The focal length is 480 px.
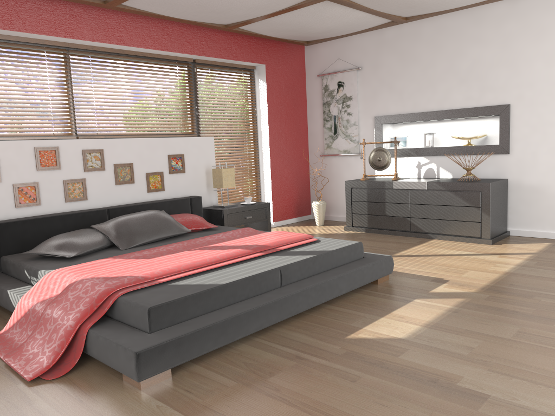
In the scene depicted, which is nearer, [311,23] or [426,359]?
[426,359]

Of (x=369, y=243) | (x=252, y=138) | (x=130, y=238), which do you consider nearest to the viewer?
(x=130, y=238)

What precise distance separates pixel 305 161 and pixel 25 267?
421 centimetres

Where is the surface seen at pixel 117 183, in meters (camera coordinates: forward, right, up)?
(4.60, -1.53, 0.23)

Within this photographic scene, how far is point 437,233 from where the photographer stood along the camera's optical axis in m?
5.06

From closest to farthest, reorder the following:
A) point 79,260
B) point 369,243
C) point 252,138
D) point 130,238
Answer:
point 79,260, point 130,238, point 369,243, point 252,138

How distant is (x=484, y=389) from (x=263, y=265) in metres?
1.44

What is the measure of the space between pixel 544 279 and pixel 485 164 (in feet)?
6.56

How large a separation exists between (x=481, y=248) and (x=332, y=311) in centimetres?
223

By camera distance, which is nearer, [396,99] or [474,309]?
[474,309]

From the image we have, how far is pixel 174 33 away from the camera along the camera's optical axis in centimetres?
512

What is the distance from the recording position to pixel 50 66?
14.6 ft

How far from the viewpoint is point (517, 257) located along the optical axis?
13.7 feet

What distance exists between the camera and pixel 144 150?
4.81 metres

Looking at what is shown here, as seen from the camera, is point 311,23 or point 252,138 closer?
point 311,23

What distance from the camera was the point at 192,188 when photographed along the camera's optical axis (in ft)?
17.3

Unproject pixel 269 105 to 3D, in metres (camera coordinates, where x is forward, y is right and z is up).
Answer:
(6.22, -0.10, 1.32)

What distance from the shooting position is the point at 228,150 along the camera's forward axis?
235 inches

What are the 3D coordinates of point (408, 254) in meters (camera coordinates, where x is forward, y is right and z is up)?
(4.46, 1.22, -0.43)

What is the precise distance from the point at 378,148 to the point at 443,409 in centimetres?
413

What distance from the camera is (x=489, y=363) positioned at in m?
2.22

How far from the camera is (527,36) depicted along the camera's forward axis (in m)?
4.76

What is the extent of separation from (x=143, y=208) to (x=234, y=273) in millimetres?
2090
